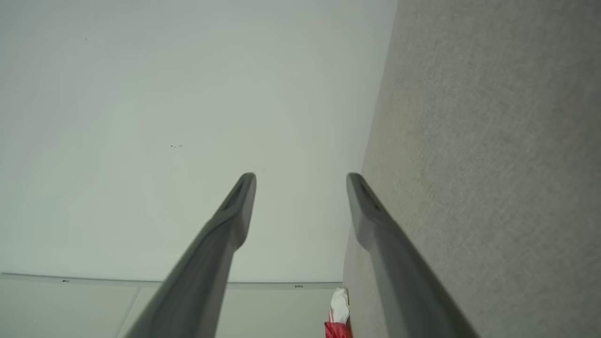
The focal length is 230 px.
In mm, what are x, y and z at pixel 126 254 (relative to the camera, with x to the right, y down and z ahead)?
(-797, 407, 1031)

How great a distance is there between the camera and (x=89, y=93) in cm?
59.2

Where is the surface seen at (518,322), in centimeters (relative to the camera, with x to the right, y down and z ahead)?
(13.8, 9.9, 13.4)

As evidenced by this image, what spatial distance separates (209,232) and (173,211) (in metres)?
0.910

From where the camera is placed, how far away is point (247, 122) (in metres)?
0.633

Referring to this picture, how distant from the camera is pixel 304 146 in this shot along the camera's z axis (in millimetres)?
674

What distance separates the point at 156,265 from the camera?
1081 mm

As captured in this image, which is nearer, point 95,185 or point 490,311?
point 490,311

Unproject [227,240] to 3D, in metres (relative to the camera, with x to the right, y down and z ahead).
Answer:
(-0.024, 0.025, 0.077)

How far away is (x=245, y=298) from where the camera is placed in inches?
42.81

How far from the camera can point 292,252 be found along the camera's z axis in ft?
3.291

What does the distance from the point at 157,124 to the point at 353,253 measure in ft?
2.066

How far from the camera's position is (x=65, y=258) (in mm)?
1066

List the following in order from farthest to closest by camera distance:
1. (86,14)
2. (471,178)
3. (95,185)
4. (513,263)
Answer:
(95,185) > (86,14) > (471,178) > (513,263)

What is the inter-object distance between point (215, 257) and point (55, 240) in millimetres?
1440

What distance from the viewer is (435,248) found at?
21.3 centimetres

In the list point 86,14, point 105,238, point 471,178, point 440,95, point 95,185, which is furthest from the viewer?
point 105,238

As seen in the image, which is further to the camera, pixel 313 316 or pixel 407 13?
pixel 313 316

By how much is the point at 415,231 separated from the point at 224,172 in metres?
0.618

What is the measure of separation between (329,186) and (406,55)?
530 millimetres

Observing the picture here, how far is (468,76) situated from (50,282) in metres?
1.688

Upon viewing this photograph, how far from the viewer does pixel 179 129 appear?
65.3cm

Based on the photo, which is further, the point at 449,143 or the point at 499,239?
the point at 449,143
